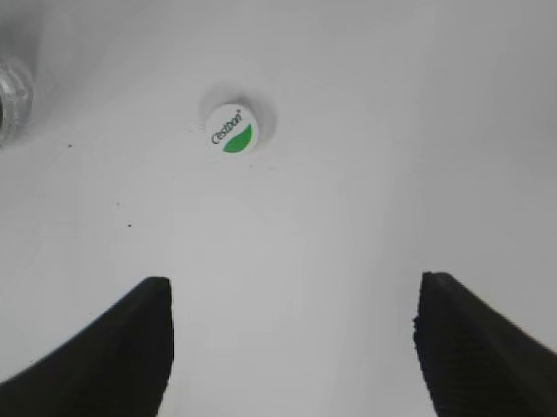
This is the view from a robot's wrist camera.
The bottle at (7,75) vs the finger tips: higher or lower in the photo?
higher

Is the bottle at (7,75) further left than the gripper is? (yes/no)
yes

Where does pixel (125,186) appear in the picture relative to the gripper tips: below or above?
above

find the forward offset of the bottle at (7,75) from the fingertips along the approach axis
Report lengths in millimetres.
~163 mm

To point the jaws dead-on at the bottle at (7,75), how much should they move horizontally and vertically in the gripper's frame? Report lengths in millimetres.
left 147 mm; up 32 mm

